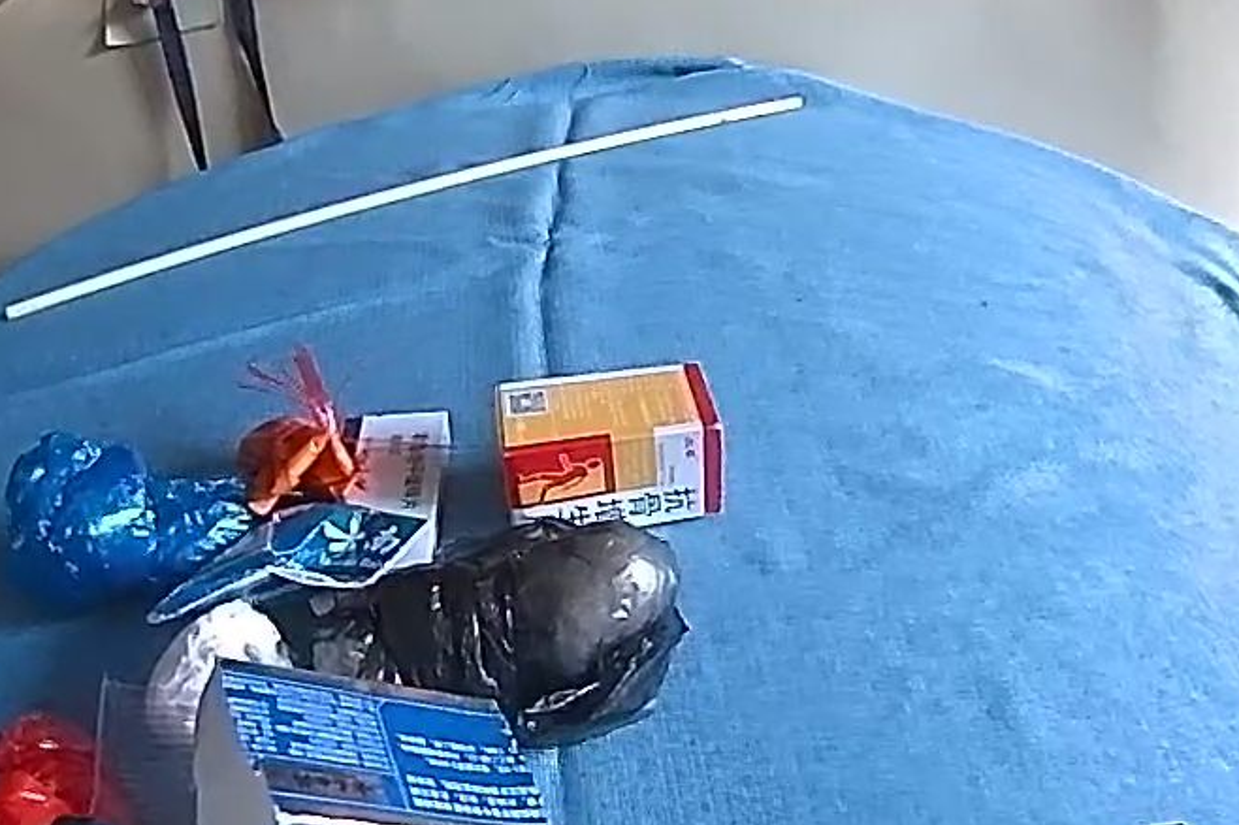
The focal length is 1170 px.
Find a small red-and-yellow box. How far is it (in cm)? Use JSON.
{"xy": [609, 443], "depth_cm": 42.8}
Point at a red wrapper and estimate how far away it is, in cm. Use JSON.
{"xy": [31, 792], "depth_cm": 29.9}
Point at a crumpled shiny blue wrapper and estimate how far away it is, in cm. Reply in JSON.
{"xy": [96, 518], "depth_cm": 40.4}
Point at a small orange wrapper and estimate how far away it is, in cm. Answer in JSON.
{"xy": [294, 449], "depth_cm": 44.4}
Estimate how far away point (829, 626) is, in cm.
40.8
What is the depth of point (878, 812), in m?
0.343
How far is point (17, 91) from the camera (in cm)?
87.5
